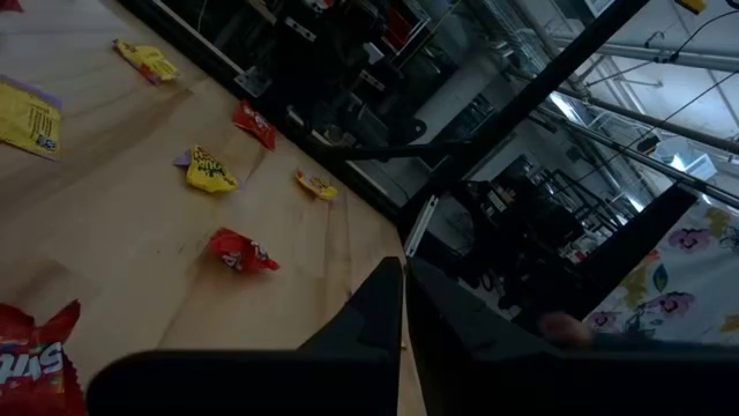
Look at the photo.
Would the gripper still be short of the yellow packet at column 29, row 108 after advancing 400 mm in the direction it points?
Answer: No.
Which way is the red candy packet at column 239, row 252 from the gripper, left or right?
Answer: I'd say left.
how much to nudge the hand left or right for the yellow packet at column 29, row 108
Answer: Probably 288 mm left.
